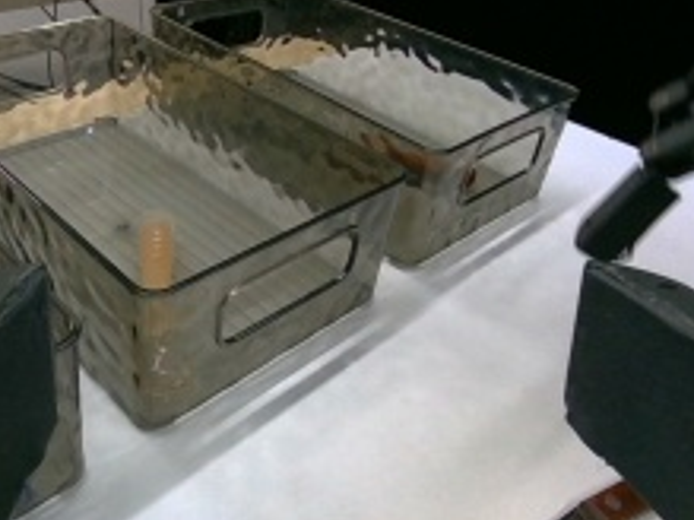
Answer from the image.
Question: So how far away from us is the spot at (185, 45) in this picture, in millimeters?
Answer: I'd estimate 453 mm.

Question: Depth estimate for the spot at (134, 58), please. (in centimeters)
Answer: The camera is 44.7 cm from the spot at (134, 58).

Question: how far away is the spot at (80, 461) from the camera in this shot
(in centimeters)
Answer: Somewhere near 25.0 cm.

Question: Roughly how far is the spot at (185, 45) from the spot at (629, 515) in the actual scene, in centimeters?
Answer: ~36.8 cm

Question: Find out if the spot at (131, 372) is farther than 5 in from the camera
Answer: Yes

